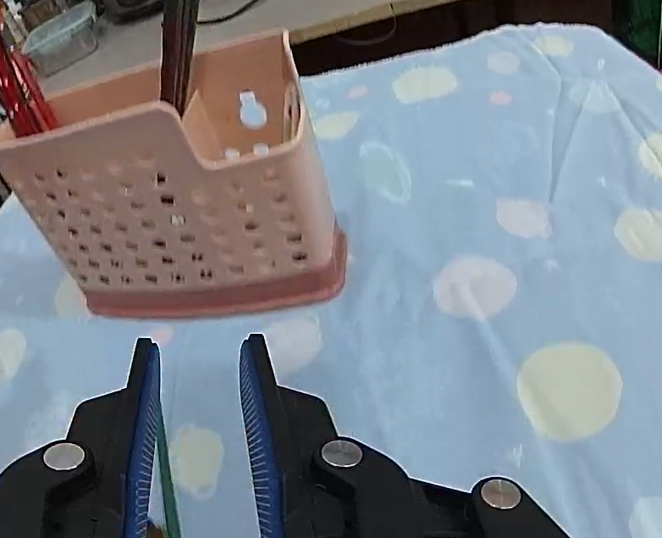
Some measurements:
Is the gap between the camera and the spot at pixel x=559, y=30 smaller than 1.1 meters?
Yes

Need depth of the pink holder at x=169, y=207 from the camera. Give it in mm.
265 millimeters

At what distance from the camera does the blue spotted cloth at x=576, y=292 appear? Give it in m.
0.266 meters

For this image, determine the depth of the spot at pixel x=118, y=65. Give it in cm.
67.0 centimeters

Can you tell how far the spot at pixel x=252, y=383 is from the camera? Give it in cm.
10.4 centimeters

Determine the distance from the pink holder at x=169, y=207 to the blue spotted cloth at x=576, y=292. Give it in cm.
22.5 centimeters

